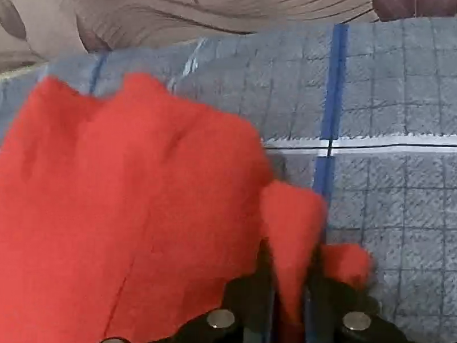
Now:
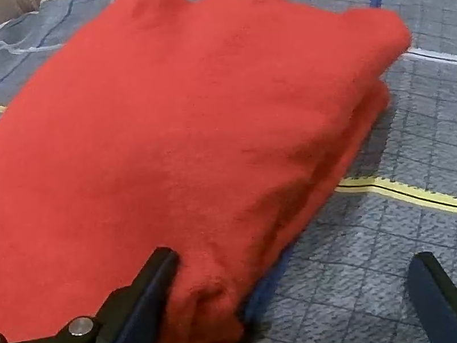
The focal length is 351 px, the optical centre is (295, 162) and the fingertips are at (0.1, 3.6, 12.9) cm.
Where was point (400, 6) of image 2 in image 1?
[373, 55]
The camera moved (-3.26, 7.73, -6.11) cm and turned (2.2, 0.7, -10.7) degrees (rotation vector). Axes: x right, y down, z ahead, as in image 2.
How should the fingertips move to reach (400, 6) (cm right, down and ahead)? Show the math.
Same point in image 1: (373, 55)
Lens distortion: too large to triangulate
Estimated depth ≈ 23.6 cm
Right of the camera ≈ 7.9 cm
Down from the camera ≈ -11.7 cm
Offset = (right, down, depth) − fingertips = (7.9, -11.7, 23.6) − (0.1, 3.6, 12.9) = (7.8, -15.3, 10.7) cm
Is that point where the fingertips would close? no
